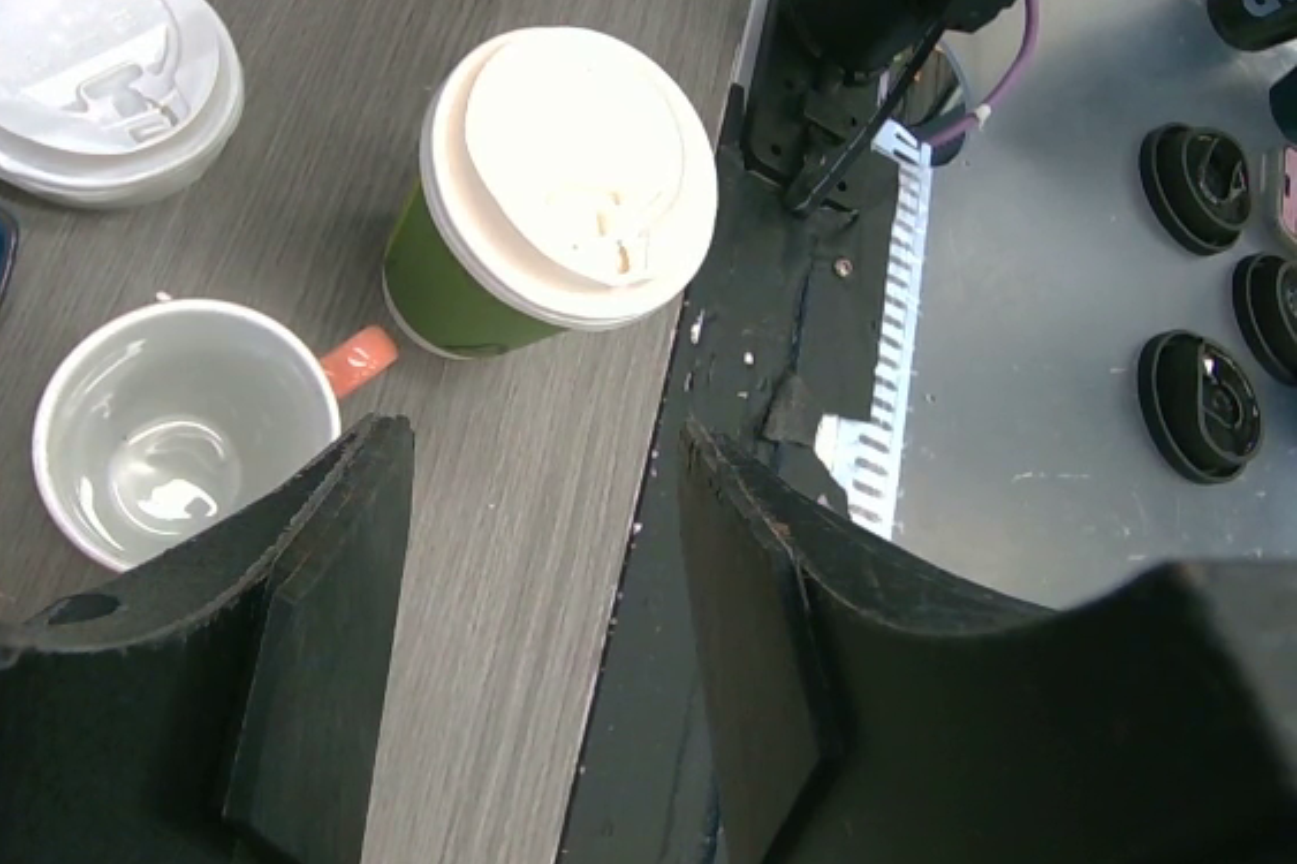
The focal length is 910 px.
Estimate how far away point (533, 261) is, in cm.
23.3
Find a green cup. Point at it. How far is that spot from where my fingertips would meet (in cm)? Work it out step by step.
Where the fingertips would meet: at (541, 436), depth ≈ 14.9 cm
Green cup: at (471, 284), depth ≈ 25.4 cm
Forward = object depth − fingertip depth = 25.4 − 14.9 = 10.5 cm
Right of the fingertips ≈ -2.2 cm
Down from the fingertips ≈ -3.0 cm
Distance = √(forward² + right² + down²) = √(10.5² + (-2.2)² + (-3.0)²) = 11.1 cm
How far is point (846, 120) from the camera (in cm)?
45.1
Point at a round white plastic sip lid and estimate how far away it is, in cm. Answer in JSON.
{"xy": [86, 67], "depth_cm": 28.4}
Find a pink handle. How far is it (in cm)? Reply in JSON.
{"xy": [367, 353], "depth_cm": 25.4}
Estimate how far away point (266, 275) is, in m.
0.32
